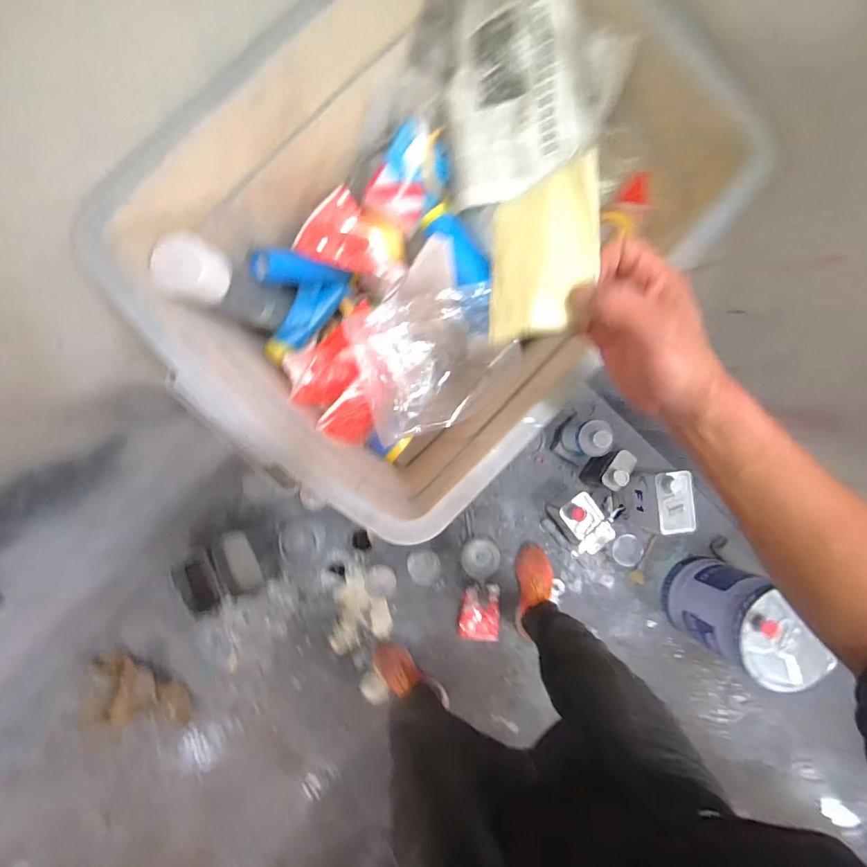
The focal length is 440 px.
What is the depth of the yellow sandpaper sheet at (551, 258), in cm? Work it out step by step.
Edge pixels: (595, 149), (493, 345)
Real size: about 16.5 cm
Size in pixels = sqrt((595 - 493)^2 + (345 - 149)^2) = 221 px
Distance from the camera = focal length * real size / size in pixels = 440 * 16.5 / 221 = 32.9 cm
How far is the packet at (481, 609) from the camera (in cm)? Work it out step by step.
Edge pixels: (478, 584), (478, 642)
Real size: about 18.2 cm
Size in pixels = 642 - 584 = 58 px
Distance from the camera = focal length * real size / size in pixels = 440 * 18.2 / 58 = 138.1 cm
